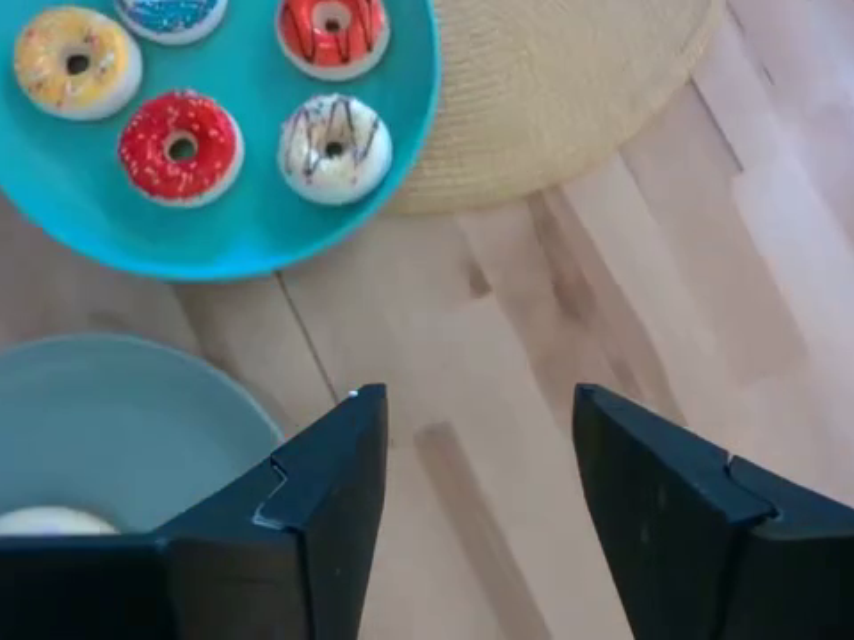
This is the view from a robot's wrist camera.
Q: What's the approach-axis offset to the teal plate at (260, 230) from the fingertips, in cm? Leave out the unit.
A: 16.0
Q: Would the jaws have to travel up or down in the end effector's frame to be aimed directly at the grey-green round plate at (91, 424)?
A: down
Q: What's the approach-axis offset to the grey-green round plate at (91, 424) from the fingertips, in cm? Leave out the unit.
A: 12.1
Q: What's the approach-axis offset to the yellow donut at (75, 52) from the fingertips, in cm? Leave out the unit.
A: 17.6
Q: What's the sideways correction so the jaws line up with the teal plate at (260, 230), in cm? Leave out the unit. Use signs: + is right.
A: -9.0
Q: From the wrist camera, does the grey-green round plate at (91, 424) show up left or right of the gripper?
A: left
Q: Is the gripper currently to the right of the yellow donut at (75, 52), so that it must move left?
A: yes
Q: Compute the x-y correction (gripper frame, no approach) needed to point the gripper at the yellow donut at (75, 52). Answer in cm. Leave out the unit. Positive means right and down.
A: (-16.7, -7.7)
